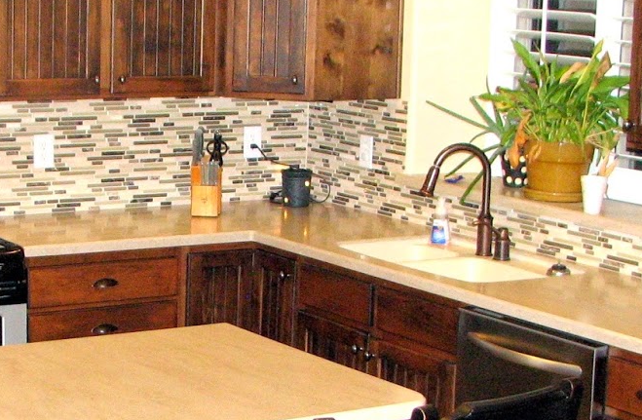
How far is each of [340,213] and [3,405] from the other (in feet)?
9.80

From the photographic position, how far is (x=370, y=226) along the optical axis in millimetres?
5717

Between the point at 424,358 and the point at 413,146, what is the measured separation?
1.19 metres

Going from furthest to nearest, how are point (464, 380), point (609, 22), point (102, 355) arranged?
point (609, 22)
point (464, 380)
point (102, 355)

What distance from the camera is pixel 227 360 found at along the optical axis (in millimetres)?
3610

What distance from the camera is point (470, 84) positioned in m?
5.87

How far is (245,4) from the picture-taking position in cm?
567

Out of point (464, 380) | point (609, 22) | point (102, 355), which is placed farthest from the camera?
point (609, 22)

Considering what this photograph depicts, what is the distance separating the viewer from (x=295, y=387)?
337 centimetres

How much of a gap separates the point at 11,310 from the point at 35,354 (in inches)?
58.6

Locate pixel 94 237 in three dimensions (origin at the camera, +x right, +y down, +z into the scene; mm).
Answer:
(-785, 95, 5349)

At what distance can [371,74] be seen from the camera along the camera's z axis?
5.71 metres

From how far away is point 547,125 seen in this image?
5192 mm

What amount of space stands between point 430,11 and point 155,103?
1127mm

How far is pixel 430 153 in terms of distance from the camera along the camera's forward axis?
5.81 metres

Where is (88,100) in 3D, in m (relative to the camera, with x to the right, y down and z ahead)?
(-0.87, -0.41, 5.78)

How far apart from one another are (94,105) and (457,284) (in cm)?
185

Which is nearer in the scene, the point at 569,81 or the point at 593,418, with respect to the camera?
the point at 593,418

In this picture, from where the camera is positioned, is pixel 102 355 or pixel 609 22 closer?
pixel 102 355

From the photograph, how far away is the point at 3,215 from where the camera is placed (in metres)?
5.72

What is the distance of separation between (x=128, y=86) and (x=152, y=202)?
0.63 meters

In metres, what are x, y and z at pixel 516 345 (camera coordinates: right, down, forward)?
(0.54, 0.38, 4.37)
